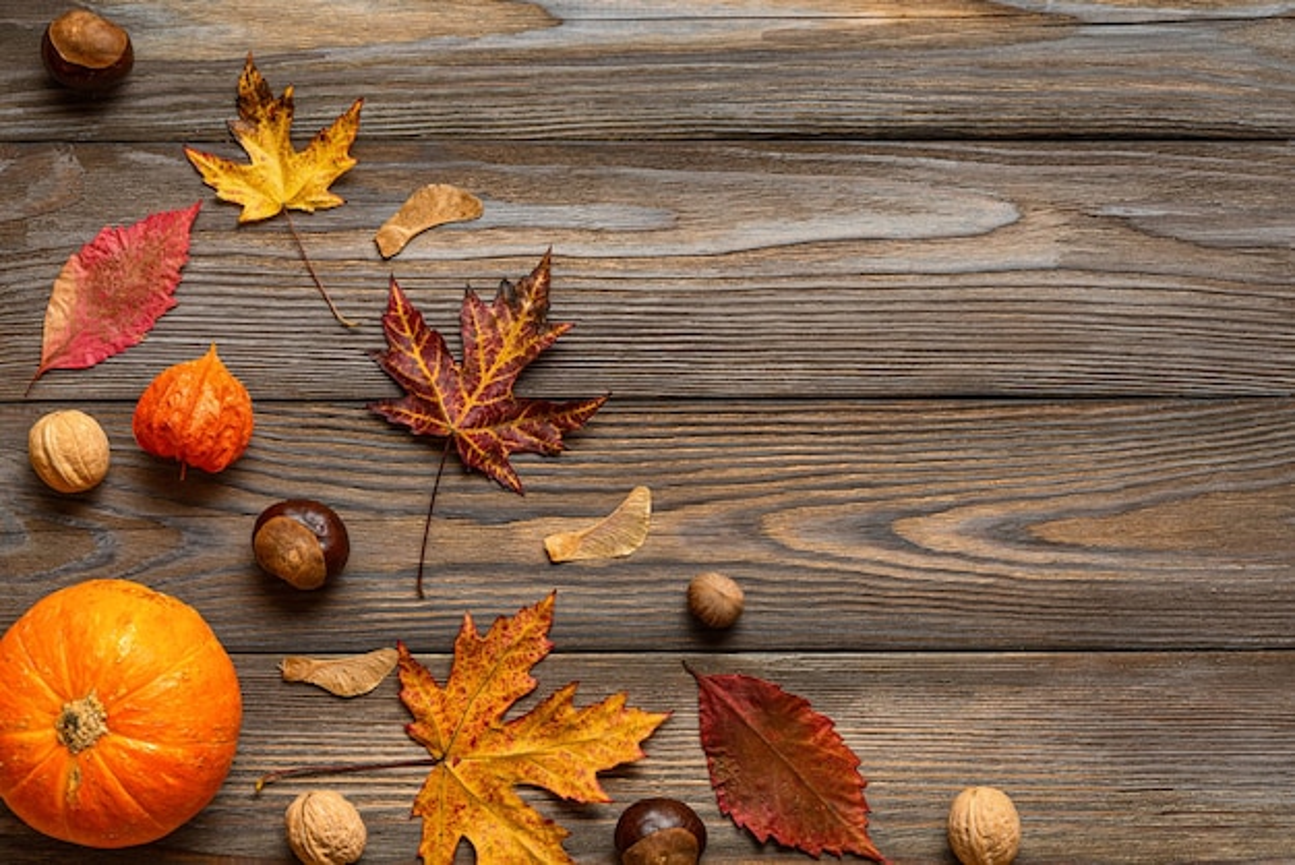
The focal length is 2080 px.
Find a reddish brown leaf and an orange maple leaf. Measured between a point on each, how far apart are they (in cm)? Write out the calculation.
Reddish brown leaf: at (480, 377), depth ≈ 80.6 cm
Orange maple leaf: at (280, 162), depth ≈ 82.4 cm
Difference across the image ≈ 11.8 cm
Depth difference = 82.4 - 80.6 = 1.8 cm
Total distance = sqrt(difference across the image^2 + depth difference^2) = sqrt(11.8^2 + 1.8^2) = 11.9 cm
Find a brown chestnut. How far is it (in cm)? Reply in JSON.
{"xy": [300, 543], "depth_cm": 78.2}
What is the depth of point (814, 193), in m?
0.83
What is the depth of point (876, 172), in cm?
83.4
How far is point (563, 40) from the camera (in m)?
0.83
